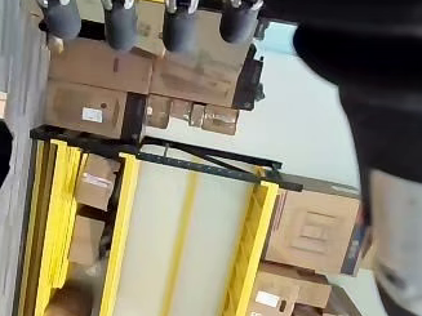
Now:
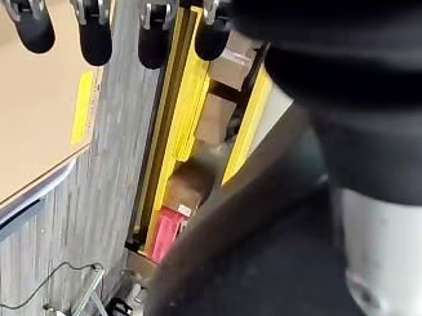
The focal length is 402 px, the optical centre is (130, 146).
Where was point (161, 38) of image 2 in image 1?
moved
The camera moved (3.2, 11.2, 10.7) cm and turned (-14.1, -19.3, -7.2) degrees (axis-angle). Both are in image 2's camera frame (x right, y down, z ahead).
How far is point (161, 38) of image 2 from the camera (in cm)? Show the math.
Same point in image 1: it moved, so can't triangulate
Estimated depth ≈ 17.7 cm
